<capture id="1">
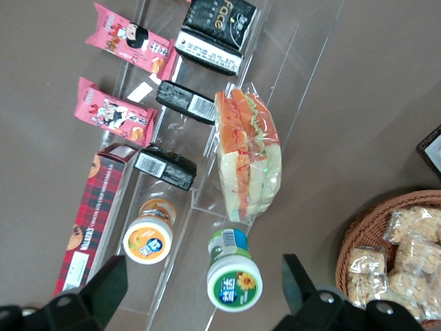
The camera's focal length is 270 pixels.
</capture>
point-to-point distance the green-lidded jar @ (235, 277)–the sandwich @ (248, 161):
12.2 cm
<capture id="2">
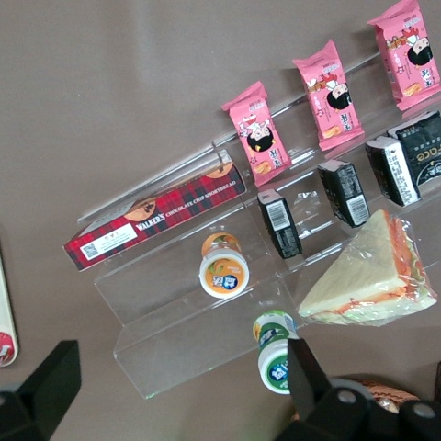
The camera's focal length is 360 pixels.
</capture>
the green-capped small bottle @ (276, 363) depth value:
35.0 cm
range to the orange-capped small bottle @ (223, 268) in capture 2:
38.9 cm
